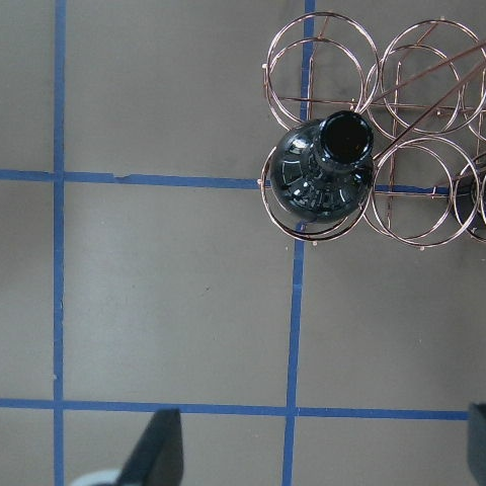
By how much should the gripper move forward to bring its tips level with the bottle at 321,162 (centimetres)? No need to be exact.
8 cm
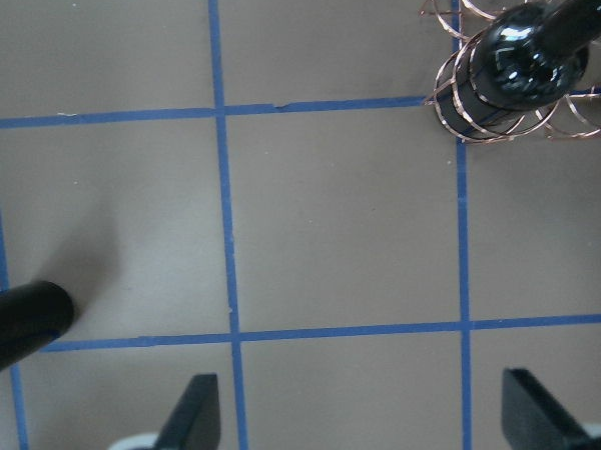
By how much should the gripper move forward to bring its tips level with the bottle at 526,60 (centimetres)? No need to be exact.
15 cm
